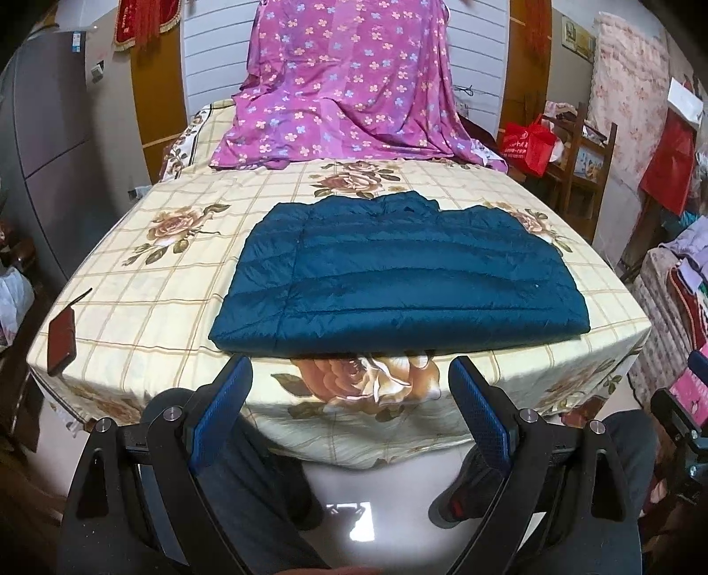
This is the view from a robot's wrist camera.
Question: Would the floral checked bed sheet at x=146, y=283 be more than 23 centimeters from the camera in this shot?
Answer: yes

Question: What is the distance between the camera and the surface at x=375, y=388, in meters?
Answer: 0.309 meters

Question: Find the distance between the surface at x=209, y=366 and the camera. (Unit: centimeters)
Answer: 31.5 centimeters

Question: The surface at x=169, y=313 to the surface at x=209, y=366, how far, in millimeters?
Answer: 142 millimeters

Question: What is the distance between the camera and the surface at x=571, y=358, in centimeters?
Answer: 32.9 centimeters

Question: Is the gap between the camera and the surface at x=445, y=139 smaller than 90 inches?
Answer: yes

